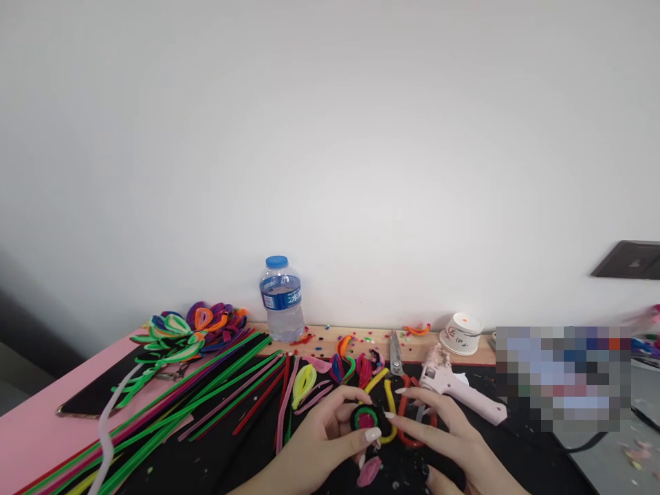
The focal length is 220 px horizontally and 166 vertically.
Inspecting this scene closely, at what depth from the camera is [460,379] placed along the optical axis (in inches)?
12.03

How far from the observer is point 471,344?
1.184 feet

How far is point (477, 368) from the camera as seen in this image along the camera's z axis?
13.32 inches

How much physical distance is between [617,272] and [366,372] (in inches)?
18.00

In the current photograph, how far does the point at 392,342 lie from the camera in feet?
1.309

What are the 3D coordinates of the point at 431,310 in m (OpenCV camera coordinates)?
(0.204, 0.168, 0.410)

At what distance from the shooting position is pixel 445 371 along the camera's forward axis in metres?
0.315

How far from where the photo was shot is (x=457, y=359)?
35.8 centimetres

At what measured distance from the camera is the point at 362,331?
0.440 meters

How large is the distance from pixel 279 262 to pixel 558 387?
49.9 centimetres

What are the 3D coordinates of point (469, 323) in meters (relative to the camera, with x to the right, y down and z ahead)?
(0.252, 0.183, 0.360)

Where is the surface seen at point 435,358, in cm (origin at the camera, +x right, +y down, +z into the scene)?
(17.5, 24.5, 33.7)

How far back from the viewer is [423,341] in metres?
0.405

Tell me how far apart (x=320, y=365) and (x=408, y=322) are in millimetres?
199

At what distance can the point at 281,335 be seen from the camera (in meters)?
0.419
